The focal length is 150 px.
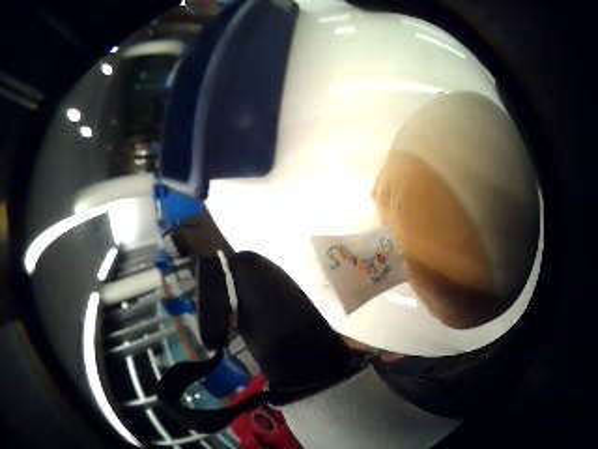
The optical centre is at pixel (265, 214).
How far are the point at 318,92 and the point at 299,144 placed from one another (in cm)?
6.5

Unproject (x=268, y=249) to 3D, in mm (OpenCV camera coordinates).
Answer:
(4, 53, 217)

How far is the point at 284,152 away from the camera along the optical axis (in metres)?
0.17

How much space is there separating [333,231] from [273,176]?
0.10 m

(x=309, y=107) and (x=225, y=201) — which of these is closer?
(x=309, y=107)

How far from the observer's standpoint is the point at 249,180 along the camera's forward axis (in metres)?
0.22

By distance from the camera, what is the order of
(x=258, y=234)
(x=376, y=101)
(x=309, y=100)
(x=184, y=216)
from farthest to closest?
1. (x=184, y=216)
2. (x=258, y=234)
3. (x=309, y=100)
4. (x=376, y=101)

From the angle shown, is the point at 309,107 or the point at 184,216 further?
the point at 184,216

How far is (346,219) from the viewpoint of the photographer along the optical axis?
13.3 centimetres

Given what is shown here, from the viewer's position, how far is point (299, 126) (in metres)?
0.15

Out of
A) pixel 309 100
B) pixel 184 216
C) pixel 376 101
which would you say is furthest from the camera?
pixel 184 216

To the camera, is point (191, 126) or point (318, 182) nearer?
point (318, 182)

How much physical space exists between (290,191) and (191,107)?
0.864 ft

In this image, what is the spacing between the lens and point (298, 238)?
177 millimetres

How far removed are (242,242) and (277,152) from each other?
0.17 m

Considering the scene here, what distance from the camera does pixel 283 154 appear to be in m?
0.17

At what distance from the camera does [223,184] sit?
265 millimetres

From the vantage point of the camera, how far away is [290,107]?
14.7 cm

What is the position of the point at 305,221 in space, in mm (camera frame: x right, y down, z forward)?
(46, 8, 165)

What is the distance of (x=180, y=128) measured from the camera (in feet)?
0.75

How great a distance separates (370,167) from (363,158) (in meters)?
0.01

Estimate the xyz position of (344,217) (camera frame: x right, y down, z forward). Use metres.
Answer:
(0.079, 0.003, 0.134)

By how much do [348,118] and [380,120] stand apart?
0.101 ft
